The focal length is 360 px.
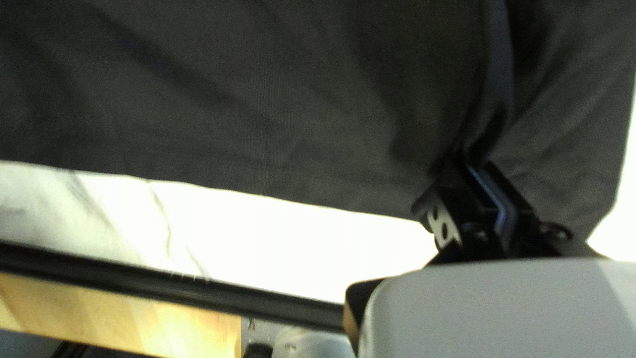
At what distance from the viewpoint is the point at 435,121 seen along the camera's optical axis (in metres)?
0.169

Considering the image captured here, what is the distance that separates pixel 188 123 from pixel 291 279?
5.26 inches

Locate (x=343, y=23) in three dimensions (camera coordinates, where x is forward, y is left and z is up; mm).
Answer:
(147, -10, 68)

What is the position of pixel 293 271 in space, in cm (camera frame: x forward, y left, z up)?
(25.5, 1.8, -5.9)

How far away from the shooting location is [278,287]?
0.268 metres

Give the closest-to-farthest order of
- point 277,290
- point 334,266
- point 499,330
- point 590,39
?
point 499,330, point 590,39, point 334,266, point 277,290

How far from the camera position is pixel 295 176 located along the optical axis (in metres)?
0.200

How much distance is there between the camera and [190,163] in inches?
7.96

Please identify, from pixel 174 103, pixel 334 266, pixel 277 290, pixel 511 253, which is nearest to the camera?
pixel 511 253

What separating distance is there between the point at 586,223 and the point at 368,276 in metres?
0.130

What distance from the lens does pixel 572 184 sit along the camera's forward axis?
179mm

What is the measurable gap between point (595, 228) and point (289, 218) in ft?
0.562

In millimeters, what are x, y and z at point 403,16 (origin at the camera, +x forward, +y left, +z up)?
(142, -33, 68)

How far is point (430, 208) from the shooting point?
149 millimetres

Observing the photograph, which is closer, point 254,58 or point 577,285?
point 577,285

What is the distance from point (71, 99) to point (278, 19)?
0.390ft

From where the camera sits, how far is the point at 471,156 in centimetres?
16.1

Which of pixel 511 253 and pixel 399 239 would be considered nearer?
pixel 511 253

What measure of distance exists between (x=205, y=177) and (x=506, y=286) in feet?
0.568

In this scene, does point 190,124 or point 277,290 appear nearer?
point 190,124

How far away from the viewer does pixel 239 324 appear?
12.67 inches

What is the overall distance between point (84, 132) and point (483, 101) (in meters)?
0.204

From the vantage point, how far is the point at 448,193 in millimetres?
139
